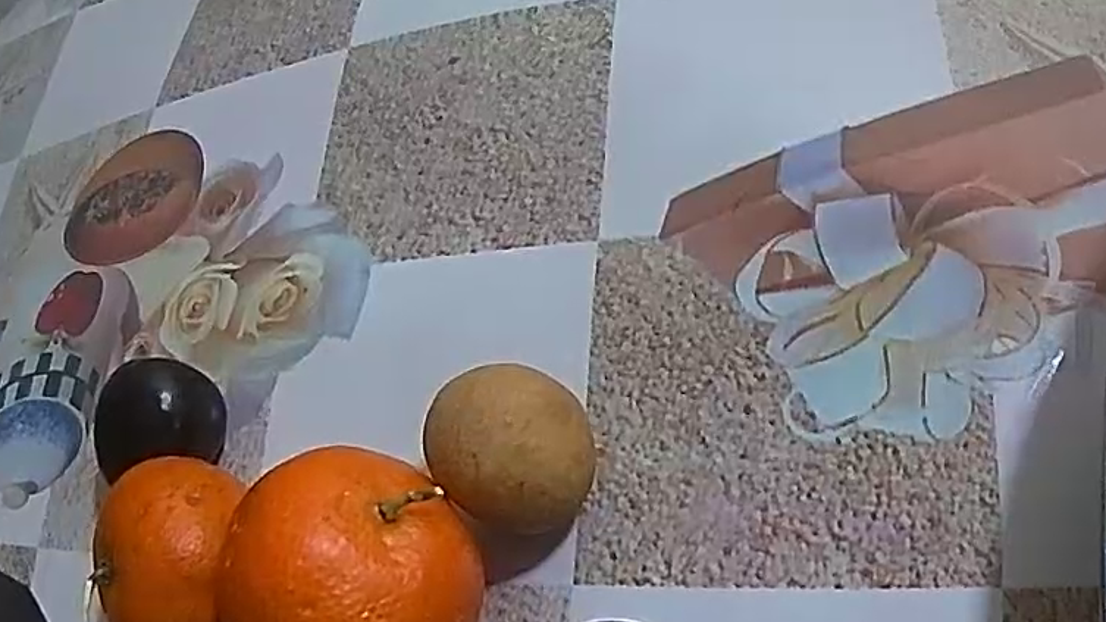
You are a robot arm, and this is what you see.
Which has the narrower real-world width, the small tan fruit @ [511, 450] or the small orange @ [348, 563]?
the small tan fruit
To get the small tan fruit @ [511, 450] onto the small orange @ [348, 563], is the required image direction down or up?
down
Which horizontal direction must the small orange @ [348, 563] itself travel to be centred in the picture?
right
